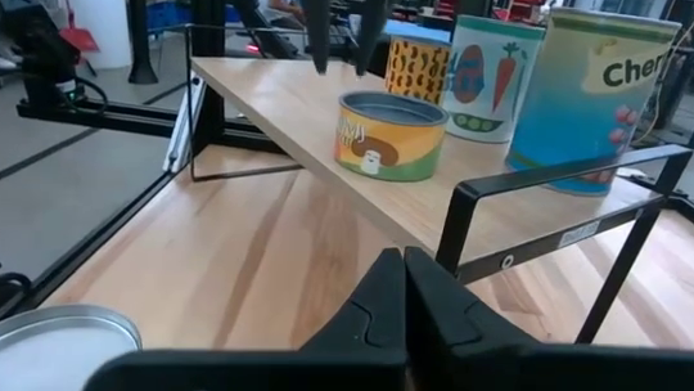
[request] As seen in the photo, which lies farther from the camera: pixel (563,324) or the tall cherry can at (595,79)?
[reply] Pixel (563,324)
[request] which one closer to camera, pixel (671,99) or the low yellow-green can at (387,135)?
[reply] The low yellow-green can at (387,135)
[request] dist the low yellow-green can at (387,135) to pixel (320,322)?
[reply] ~181mm
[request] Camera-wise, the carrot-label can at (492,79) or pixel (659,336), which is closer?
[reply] The carrot-label can at (492,79)
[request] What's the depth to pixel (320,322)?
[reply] ~334mm
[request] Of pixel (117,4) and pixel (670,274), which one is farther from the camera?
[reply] Pixel (117,4)
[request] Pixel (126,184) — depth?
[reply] ~519mm
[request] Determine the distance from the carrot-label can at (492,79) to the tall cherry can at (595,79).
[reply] ~85mm
